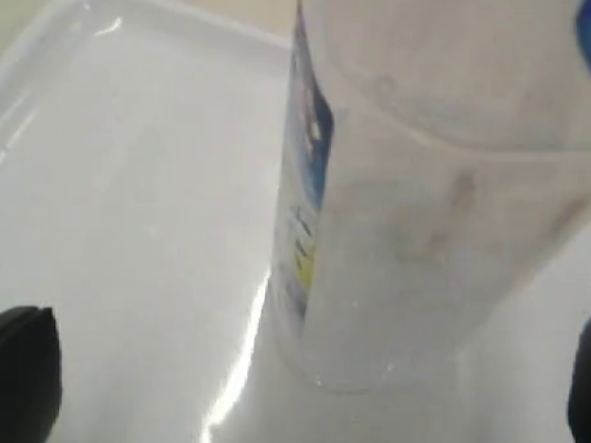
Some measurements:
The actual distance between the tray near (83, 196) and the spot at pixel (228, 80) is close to 81 mm.
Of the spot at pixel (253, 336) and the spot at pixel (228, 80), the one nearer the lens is the spot at pixel (253, 336).
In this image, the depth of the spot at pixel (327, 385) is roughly 207 mm.
